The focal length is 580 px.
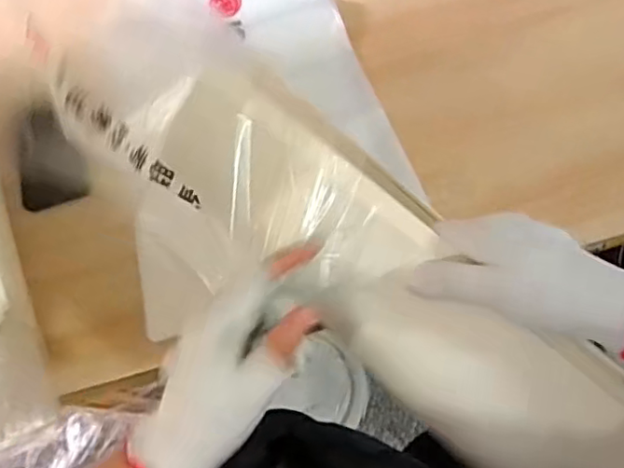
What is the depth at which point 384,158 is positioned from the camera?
2.091ft

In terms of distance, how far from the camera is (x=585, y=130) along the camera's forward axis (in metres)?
0.65

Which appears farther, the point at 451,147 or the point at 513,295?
the point at 451,147

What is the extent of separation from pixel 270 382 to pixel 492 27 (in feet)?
1.82

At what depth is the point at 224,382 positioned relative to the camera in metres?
0.35

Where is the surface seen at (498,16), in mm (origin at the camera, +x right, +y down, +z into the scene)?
(238, -277, 709)

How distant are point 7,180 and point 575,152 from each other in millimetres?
645

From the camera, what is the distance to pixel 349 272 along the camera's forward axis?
0.41 m

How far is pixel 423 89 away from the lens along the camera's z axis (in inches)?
27.54

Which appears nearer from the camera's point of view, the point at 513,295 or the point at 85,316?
the point at 513,295

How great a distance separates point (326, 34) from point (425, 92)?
0.467 feet

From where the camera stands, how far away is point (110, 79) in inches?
18.37

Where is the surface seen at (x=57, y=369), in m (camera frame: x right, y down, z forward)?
(-0.256, 0.134, 0.617)

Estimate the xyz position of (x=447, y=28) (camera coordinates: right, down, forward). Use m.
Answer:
(0.173, -0.262, 0.715)

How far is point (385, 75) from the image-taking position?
70.8 cm

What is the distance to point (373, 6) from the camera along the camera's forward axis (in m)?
0.73

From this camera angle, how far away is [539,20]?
2.301ft

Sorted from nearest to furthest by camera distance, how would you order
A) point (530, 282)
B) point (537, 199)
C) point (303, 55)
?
point (530, 282) → point (537, 199) → point (303, 55)

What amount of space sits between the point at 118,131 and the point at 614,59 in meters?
0.58

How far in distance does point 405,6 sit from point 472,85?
14.2 centimetres

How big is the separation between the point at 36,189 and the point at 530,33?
0.61 metres

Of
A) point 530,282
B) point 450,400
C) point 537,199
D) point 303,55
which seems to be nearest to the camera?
point 530,282

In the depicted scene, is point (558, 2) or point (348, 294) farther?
point (558, 2)
